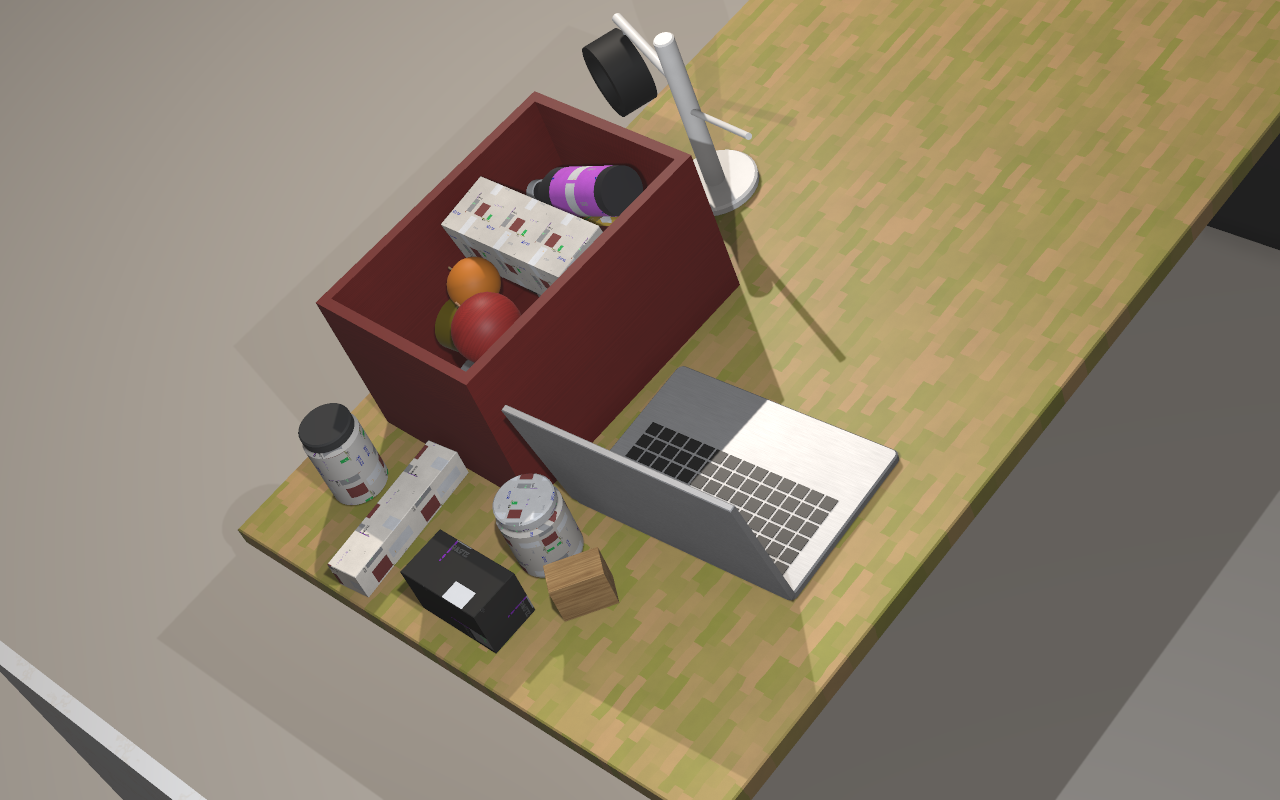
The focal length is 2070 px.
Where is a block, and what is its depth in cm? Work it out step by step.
Position in the image: (580, 584)
Edge pixels: (550, 595), (611, 573)
Span in the image = sqrt((611 - 550)^2 + (595 - 573)^2) = 65 px
Real span: about 7.0 cm
Distance from the camera = focal length * real span / span in the image = 2070 * 7.0 / 65 = 222.9 cm
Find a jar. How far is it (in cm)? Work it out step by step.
Position in the image: (343, 454)
Edge pixels: (313, 409), (372, 497)
Span in the image = sqrt((372 - 313)^2 + (497 - 409)^2) = 106 px
Real span: about 12.7 cm
Distance from the camera = focal length * real span / span in the image = 2070 * 12.7 / 106 = 248.0 cm
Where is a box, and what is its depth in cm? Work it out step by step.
Position in the image: (468, 590)
Edge pixels: (414, 556), (521, 623)
Span in the image = sqrt((521 - 414)^2 + (623 - 556)^2) = 126 px
Real span: about 13.9 cm
Distance from the camera = focal length * real span / span in the image = 2070 * 13.9 / 126 = 228.4 cm
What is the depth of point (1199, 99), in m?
2.478
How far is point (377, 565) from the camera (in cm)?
235.4
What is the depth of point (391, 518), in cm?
237.0
